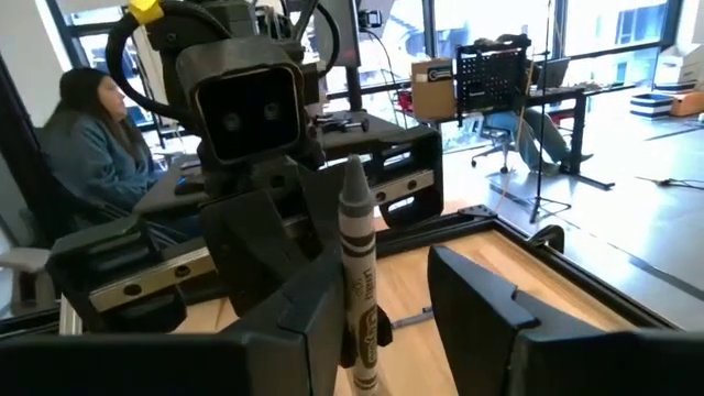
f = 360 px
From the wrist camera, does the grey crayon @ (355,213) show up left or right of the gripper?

Left, judging by the image.

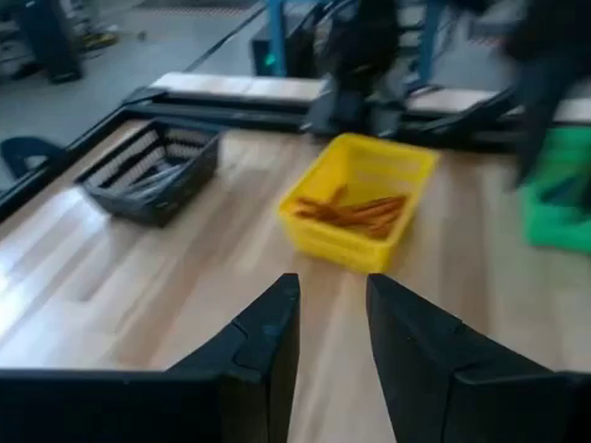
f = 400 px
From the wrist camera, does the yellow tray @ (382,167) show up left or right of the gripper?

Right, judging by the image.

